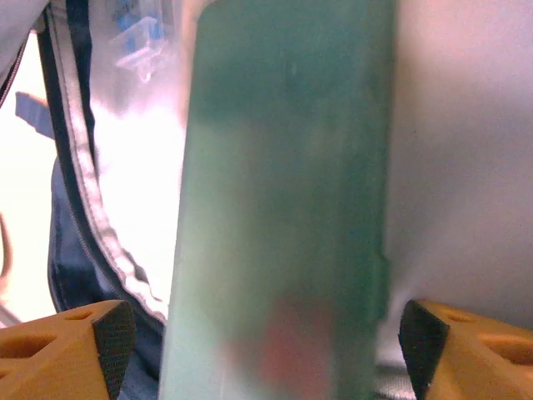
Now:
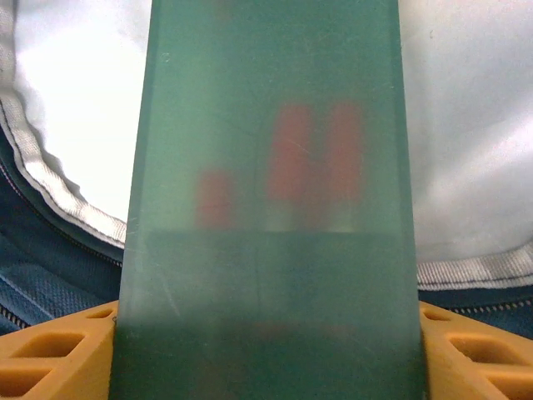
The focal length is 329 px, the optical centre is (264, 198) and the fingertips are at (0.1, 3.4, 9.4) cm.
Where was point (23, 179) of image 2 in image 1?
[126, 292]
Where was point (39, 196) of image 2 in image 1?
[136, 301]
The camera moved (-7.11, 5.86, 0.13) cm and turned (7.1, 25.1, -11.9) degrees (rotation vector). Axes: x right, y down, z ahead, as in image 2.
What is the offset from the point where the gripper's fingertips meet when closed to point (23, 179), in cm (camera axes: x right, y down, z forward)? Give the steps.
In image 1: (126, 292)
Lens distortion: small
With the camera's turn undone = (126, 292) rotated by (-7.1, -25.1, 11.9) degrees = (-148, 322)
Disparity in x = -148 − 23 = -171 px
Pixels from centre = -148 − 264 = -412 px
Depth = (focal length × move right − pixels from centre × move ahead) ÷ disparity = (329 × (-7.11) − (-412) × 0.13) ÷ (-171) = (-2339.19 − (-53.56)) ÷ (-171) = -2285.63 ÷ (-171) = 13.4 cm
Right of the camera = (x − centre x) × depth ÷ focal length = (23 − 264) × 13.4 ÷ 329 = -9.8 cm
Down from the camera = (y − centre y) × depth ÷ focal length = (179 − 198) × 13.4 ÷ 329 = -0.8 cm
Offset = (right, down, depth) − fingertips = (-9.8, -0.8, 13.4) − (0.1, 3.4, 9.4) = (-9.9, -4.2, 4.0) cm
Is that point where the fingertips would close? no
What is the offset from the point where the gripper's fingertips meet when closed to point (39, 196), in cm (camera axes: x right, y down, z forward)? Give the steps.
In image 1: (136, 301)
Lens distortion: small
With the camera's turn undone = (136, 301) rotated by (-7.1, -25.1, 11.9) degrees = (-133, 337)
Disparity in x = -133 − 39 = -172 px
Pixels from centre = -133 − 264 = -397 px
Depth = (focal length × move right − pixels from centre × move ahead) ÷ disparity = (329 × (-7.11) − (-397) × 0.13) ÷ (-172) = (-2339.19 − (-51.61)) ÷ (-172) = -2287.58 ÷ (-172) = 13.3 cm
Right of the camera = (x − centre x) × depth ÷ focal length = (39 − 264) × 13.3 ÷ 329 = -9.1 cm
Down from the camera = (y − centre y) × depth ÷ focal length = (196 − 198) × 13.3 ÷ 329 = -0.1 cm
Offset = (right, down, depth) − fingertips = (-9.1, -0.1, 13.3) − (0.1, 3.4, 9.4) = (-9.2, -3.5, 3.9) cm
Is that point where the fingertips would close? no
